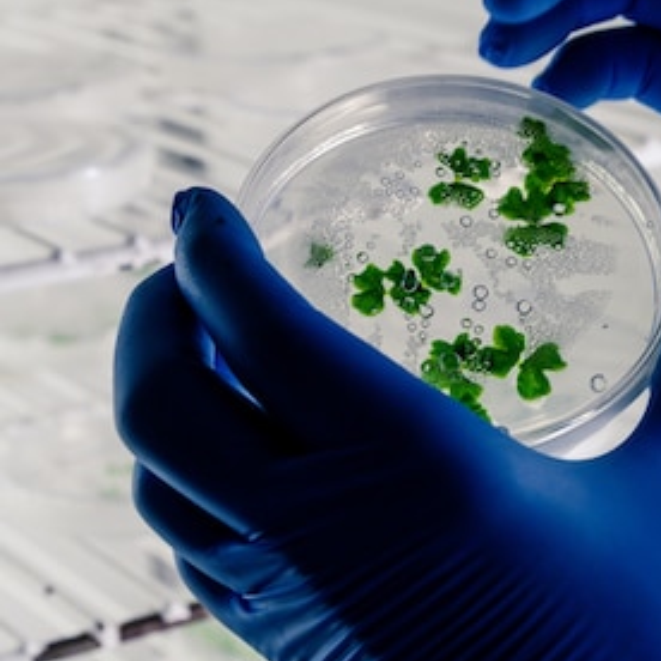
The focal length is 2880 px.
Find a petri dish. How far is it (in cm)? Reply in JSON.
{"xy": [480, 247], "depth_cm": 60.6}
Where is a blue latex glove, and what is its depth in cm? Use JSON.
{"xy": [453, 556], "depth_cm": 54.5}
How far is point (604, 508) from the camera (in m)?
0.562
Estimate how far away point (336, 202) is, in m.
0.611
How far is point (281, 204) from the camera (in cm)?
61.5
